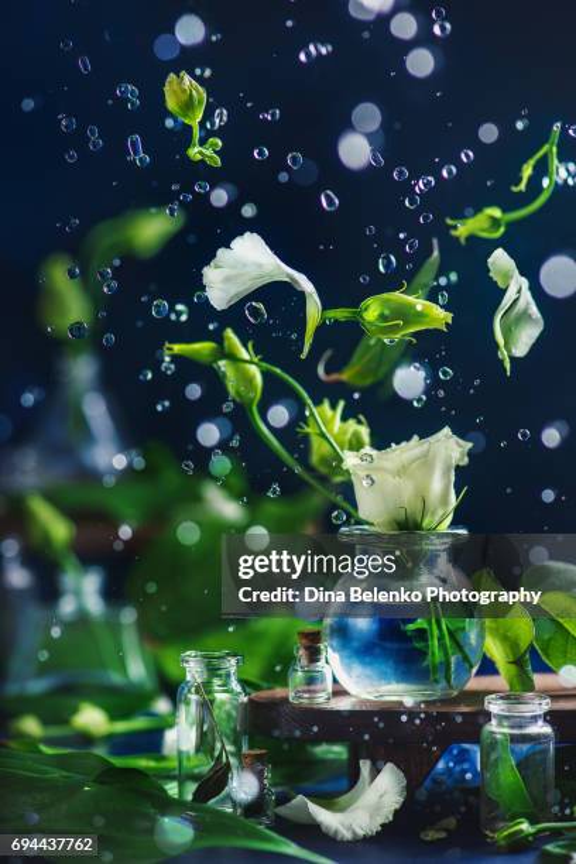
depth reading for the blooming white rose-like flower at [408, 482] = 33 inches.
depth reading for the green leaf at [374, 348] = 37 inches.
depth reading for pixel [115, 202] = 49 inches.
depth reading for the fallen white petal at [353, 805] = 33 inches.
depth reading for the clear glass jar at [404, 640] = 33 inches.
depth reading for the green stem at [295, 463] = 34 inches.
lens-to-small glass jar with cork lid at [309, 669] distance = 34 inches.
